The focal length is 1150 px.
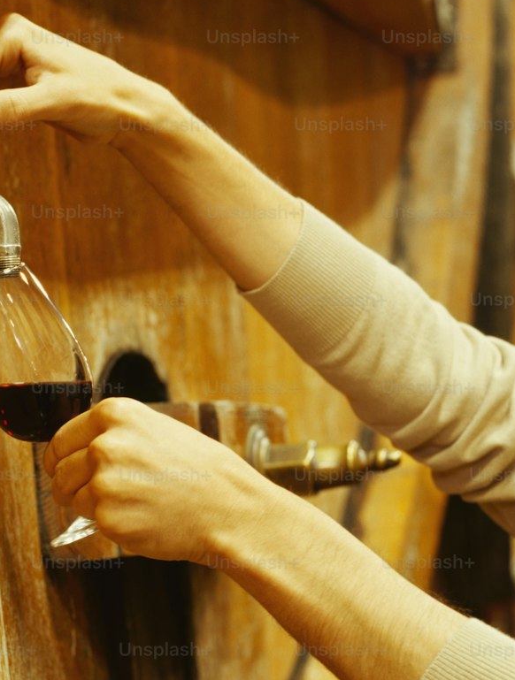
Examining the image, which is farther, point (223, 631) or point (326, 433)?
point (326, 433)

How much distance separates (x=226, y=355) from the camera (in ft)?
4.29

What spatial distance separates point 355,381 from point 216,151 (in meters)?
0.31

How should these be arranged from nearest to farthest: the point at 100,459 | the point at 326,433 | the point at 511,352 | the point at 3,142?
the point at 100,459
the point at 3,142
the point at 511,352
the point at 326,433

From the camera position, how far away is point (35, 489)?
0.88 metres

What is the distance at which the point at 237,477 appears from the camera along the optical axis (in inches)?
32.3

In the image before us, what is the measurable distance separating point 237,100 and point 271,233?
0.87 feet

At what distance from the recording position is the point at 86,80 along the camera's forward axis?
3.03ft

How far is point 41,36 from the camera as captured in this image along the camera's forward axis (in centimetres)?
87

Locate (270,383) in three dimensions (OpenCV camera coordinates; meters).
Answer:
(0.02, 0.05, 1.44)

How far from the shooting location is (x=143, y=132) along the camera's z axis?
1.03 metres

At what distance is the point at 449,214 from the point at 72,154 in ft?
2.98

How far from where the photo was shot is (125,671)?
1006 mm

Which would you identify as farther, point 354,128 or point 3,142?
point 354,128

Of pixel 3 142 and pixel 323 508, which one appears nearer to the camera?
pixel 3 142

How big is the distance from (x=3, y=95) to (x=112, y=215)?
0.87 ft

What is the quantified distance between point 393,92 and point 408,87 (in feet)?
0.19

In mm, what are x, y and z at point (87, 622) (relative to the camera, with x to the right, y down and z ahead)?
(-143, 238, 949)

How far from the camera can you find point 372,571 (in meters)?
0.87

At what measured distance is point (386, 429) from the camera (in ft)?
4.32

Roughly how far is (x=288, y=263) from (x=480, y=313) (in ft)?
3.05

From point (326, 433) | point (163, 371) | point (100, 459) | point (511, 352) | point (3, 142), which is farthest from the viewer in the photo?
point (326, 433)

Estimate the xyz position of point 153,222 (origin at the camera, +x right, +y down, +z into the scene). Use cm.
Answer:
(-10, -12, 115)
